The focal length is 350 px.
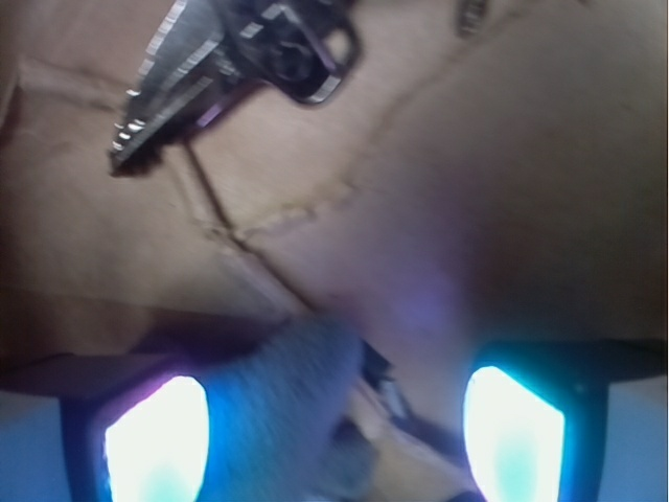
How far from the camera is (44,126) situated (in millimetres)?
69

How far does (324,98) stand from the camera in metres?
0.060

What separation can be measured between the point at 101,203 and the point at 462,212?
74 mm

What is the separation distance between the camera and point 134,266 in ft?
0.252

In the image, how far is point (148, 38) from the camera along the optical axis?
0.060 meters

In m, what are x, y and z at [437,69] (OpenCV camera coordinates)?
(0.020, -0.031, 0.056)

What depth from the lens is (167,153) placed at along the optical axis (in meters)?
0.067

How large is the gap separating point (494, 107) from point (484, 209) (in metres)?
0.018

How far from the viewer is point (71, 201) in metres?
0.074

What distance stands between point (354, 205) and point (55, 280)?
7.6 centimetres

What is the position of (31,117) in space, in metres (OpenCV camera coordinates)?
(-0.062, -0.030, 0.069)

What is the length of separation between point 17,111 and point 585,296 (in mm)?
124

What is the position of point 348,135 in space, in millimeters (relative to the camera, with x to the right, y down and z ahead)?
(5, -21, 61)

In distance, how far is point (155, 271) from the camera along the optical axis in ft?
0.251

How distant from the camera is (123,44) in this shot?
0.061 meters

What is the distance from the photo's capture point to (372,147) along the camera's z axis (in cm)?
6.1

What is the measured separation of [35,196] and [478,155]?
9.5 centimetres

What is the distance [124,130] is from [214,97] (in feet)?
0.066
